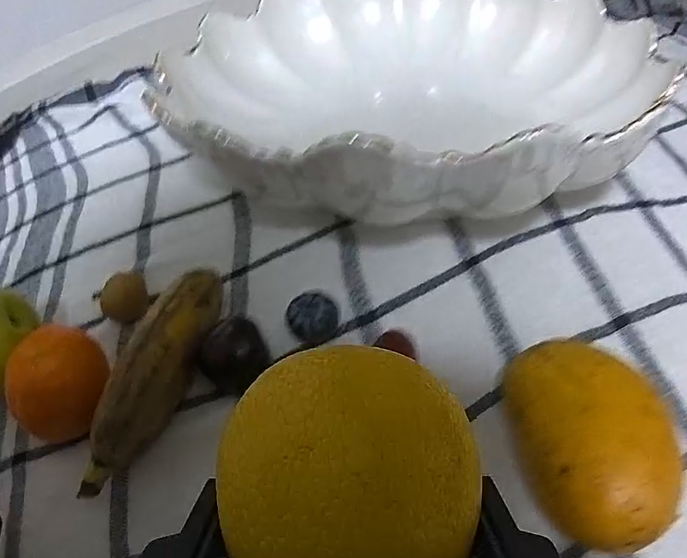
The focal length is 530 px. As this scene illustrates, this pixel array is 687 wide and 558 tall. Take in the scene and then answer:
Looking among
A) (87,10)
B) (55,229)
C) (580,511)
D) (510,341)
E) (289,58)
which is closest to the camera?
(580,511)

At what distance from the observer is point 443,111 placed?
1.020 ft

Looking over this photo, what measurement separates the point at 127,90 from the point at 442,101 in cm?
27.2

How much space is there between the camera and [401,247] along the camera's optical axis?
237 millimetres

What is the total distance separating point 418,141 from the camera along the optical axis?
0.290m

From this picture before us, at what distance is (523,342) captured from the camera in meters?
0.193

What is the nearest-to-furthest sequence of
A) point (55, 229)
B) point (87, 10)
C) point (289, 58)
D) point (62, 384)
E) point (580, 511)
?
1. point (580, 511)
2. point (62, 384)
3. point (55, 229)
4. point (289, 58)
5. point (87, 10)

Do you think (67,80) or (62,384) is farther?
(67,80)

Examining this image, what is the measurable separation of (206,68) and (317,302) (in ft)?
0.622

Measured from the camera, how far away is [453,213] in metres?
0.212

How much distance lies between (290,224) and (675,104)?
0.291 meters

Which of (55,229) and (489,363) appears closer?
(489,363)

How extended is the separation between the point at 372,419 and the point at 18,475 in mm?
177

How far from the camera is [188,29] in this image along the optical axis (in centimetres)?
47.3

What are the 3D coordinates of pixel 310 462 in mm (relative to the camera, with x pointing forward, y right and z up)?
(80, -5, -29)

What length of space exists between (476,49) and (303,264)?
0.224 m

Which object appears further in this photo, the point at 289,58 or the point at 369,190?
the point at 289,58

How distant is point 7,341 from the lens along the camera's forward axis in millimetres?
187

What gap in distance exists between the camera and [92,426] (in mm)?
164

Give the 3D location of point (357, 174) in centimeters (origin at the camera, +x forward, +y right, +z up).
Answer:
(18.0, 0.5, 3.6)

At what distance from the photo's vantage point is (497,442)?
16.6cm

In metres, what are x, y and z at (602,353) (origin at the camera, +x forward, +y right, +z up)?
(0.154, 0.083, -0.022)

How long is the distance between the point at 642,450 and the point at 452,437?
7.5 centimetres
